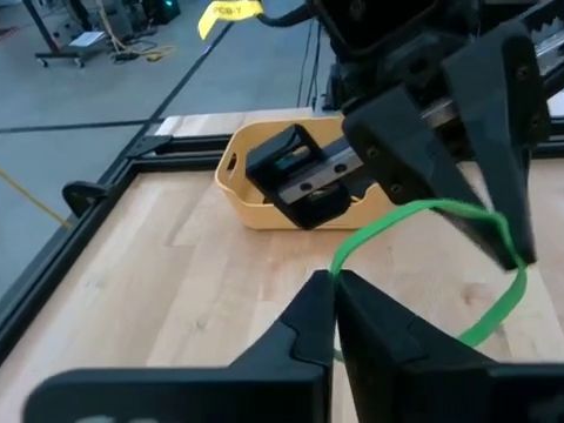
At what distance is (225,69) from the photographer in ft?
10.62

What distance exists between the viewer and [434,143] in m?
0.14

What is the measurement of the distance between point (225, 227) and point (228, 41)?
3715 mm

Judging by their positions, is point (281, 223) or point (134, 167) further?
point (134, 167)

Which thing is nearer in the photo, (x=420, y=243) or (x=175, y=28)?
(x=420, y=243)

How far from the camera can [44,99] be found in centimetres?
339.2

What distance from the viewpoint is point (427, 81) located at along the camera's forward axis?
0.531ft

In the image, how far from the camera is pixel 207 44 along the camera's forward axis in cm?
380.0

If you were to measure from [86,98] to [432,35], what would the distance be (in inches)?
143.90

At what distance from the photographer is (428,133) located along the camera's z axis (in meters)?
0.15

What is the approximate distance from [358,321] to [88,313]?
1.387 feet

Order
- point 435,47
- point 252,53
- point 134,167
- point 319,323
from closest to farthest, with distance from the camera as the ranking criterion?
point 319,323, point 435,47, point 134,167, point 252,53

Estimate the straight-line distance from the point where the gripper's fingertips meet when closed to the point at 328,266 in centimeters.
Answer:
30.8

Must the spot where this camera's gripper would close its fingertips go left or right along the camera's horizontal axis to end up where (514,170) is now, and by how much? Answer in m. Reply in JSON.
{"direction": "right", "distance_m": 0.064}

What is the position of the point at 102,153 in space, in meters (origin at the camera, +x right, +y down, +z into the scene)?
(-1.154, -0.375, 2.493)

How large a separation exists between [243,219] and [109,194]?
0.753ft

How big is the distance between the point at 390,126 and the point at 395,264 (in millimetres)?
275

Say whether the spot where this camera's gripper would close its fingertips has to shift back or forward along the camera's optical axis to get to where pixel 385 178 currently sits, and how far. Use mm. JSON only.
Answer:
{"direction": "forward", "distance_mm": 61}

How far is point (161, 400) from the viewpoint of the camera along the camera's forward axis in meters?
0.04

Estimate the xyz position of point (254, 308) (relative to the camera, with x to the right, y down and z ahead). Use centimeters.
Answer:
(-2.8, 9.9, 38.9)

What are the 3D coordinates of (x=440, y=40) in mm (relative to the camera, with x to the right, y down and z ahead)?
(66, -71, 155)

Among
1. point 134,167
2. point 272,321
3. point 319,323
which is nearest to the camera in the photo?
point 319,323

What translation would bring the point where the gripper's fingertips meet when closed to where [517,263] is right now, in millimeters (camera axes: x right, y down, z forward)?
(59, -4, 6)

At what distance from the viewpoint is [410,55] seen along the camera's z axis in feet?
0.52

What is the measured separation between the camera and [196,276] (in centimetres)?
43.6

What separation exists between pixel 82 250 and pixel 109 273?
68mm
